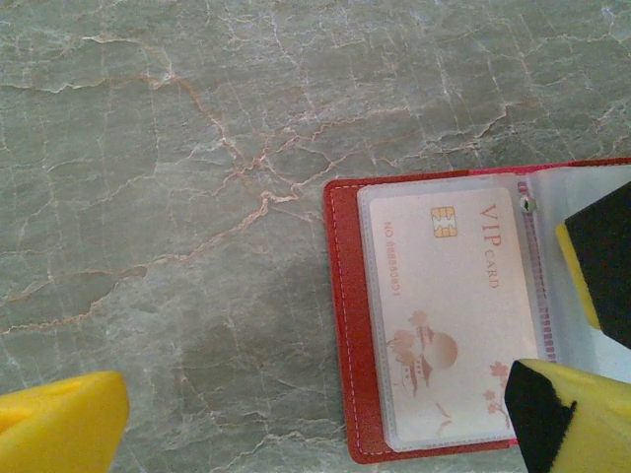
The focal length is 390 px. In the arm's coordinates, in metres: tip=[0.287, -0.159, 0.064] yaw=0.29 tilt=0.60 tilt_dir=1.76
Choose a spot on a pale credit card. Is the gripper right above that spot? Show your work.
Pale credit card: pixel (450, 305)
Spot straight below the gripper: (307, 349)
Error right in the picture ≈ 0.052 m
Error up in the picture ≈ 0.016 m
Picture right, in the arm's axes = (cos(yaw), sin(yaw)) = (cos(0.29), sin(0.29)) = (0.958, 0.286)
Picture up, in the arm's axes = (-sin(yaw), cos(yaw)) = (-0.286, 0.958)
Move = error right × picture right + error up × picture up = 0.052 × (0.958, 0.286) + 0.016 × (-0.286, 0.958) = (0.045, 0.030) m
Goal = tip + move = (0.287, -0.159) + (0.045, 0.030) = (0.332, -0.129) m
Distance to move = √(0.045² + 0.030²) = 0.054 m
Lined up (within 0.02 m)? 0.054 ≥ 0.02, so no
